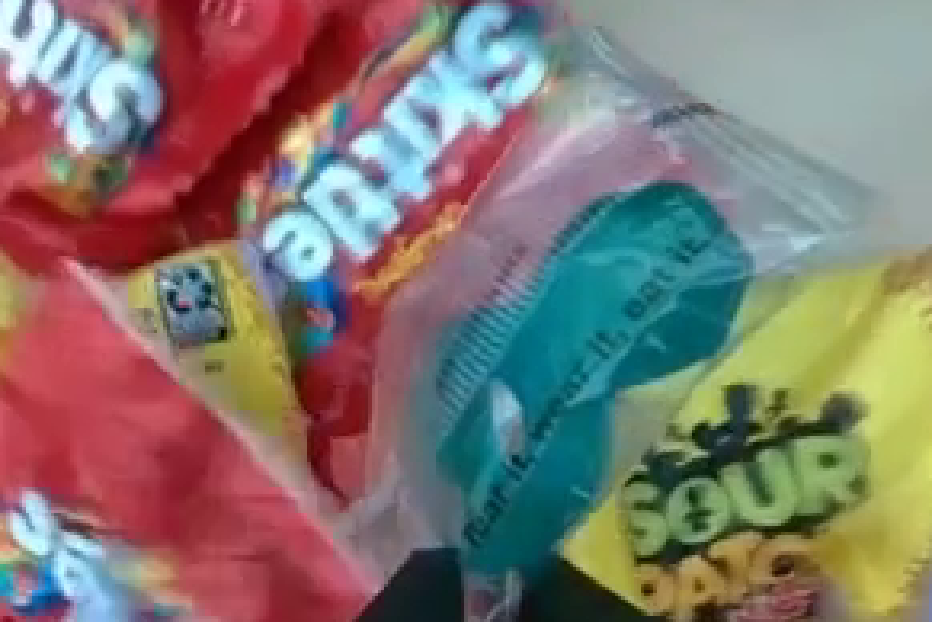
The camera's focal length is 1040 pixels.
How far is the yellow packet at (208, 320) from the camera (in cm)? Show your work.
Physical size ≈ 2.9 cm
Edge pixels: (175, 258), (268, 434)
Size in pixels = √((268 − 175)² + (434 − 258)²) = 199 px
Distance = focal length × physical size / size in pixels = 1040 × 2.9 / 199 = 15.2 cm
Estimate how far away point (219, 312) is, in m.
0.151
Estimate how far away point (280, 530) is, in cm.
14.8
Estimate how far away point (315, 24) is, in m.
0.148
